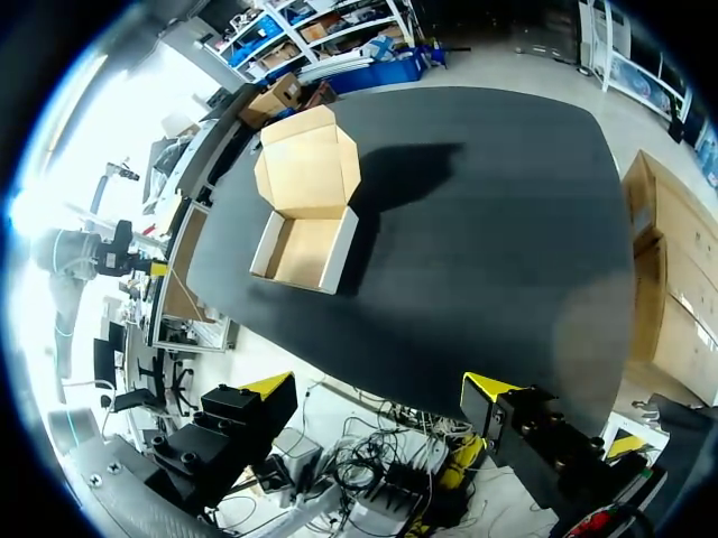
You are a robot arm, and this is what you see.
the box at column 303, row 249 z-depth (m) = 0.445
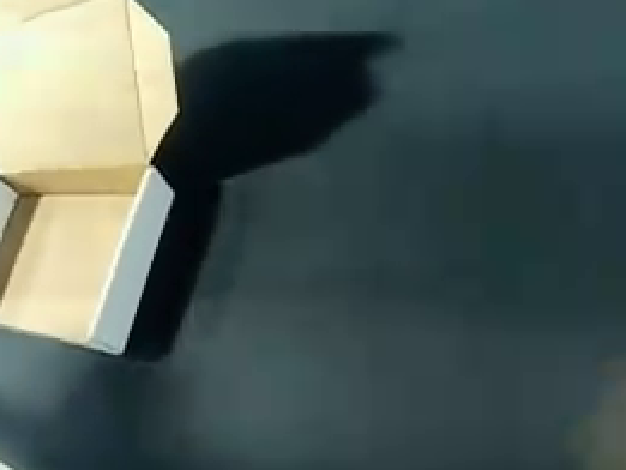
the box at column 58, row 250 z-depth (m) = 0.419
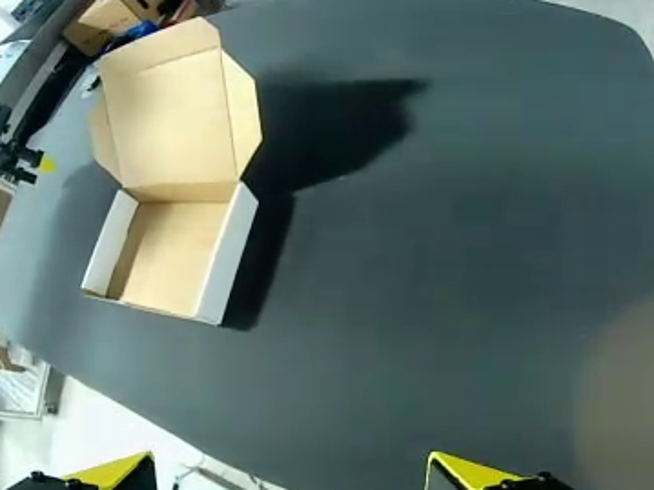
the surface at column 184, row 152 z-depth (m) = 0.398
